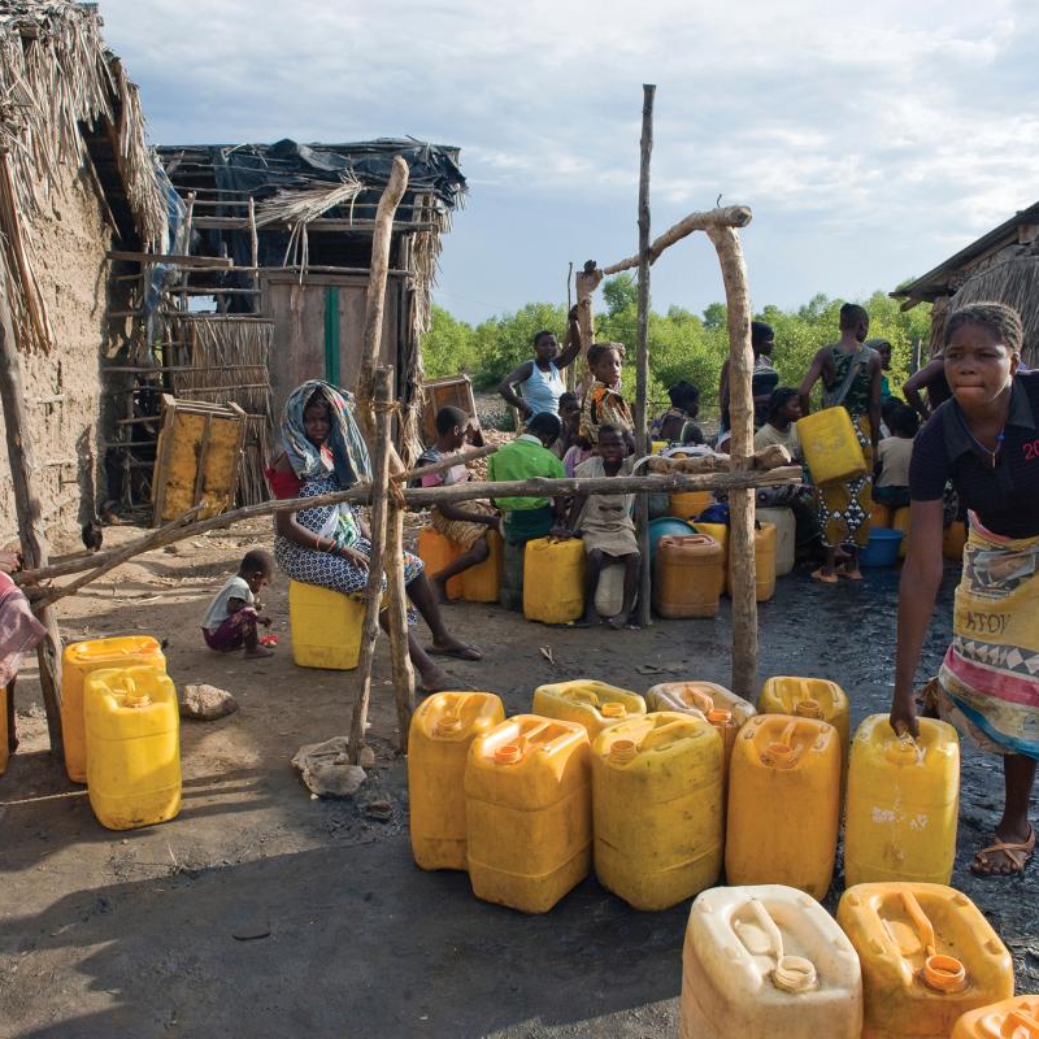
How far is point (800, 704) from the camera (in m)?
3.537
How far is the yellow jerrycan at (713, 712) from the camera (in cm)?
355.3
